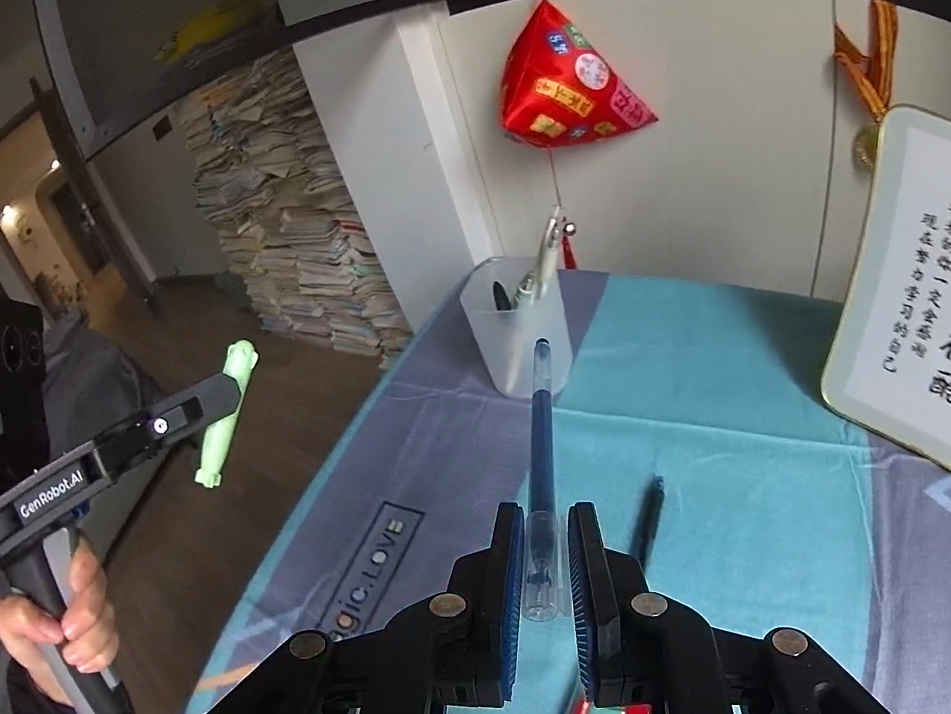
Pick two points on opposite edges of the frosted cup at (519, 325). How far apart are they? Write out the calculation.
Physical size ≈ 7.0 cm
Endpoints: (474, 335), (565, 317)
Size in the image = sqrt((565 - 474)^2 + (335 - 317)^2) = 93 px
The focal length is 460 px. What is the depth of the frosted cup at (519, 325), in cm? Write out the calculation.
Distance = focal length * physical size / size in the image = 460 * 7.0 / 93 = 34.6 cm
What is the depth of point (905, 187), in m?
0.216
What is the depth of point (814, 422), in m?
0.307
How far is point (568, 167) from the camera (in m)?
0.611
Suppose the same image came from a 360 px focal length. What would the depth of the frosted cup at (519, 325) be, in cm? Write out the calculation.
Distance = focal length * physical size / size in the image = 360 * 7.0 / 93 = 27.1 cm
